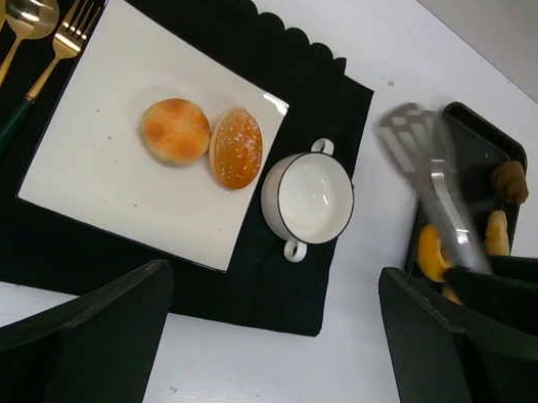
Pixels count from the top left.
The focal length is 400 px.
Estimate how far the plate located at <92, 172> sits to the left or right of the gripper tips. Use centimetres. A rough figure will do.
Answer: 18 cm to the left
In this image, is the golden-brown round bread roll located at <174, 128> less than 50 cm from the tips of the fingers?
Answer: Yes
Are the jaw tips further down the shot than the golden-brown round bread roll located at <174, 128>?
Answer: Yes
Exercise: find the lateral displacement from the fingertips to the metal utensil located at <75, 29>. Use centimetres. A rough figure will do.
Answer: 20 cm to the left
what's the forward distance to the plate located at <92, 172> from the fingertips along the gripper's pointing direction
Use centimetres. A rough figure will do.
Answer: 20 cm
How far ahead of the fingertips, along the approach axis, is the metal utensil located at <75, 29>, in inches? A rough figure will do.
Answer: 12 in
